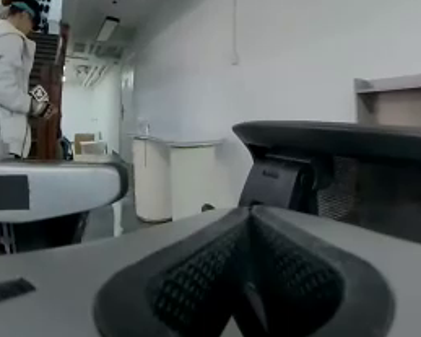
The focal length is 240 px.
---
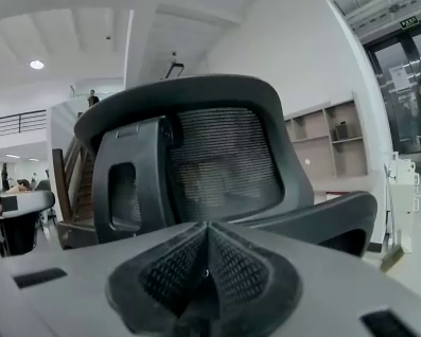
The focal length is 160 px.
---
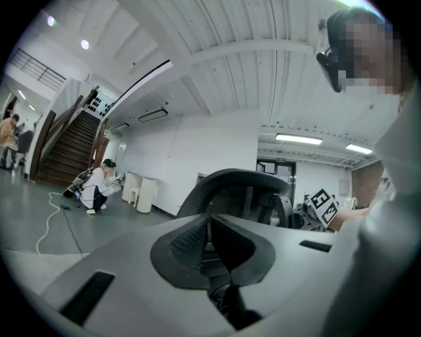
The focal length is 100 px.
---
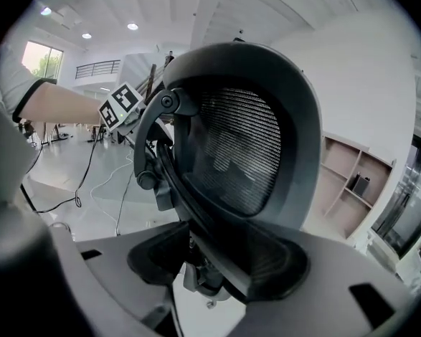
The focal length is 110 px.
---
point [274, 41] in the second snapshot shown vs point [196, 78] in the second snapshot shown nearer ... Point [196, 78] in the second snapshot shown
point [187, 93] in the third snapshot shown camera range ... 1.85 m
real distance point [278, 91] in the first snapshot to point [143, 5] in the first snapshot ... 2.95 m
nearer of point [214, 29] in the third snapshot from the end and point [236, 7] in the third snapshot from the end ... Point [236, 7] in the third snapshot from the end
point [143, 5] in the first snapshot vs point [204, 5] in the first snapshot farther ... Point [143, 5] in the first snapshot
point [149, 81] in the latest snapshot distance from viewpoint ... 3.09 m
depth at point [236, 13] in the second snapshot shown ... 1.43 m
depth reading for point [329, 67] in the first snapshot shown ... 1.08 m
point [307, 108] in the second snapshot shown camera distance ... 1.28 m
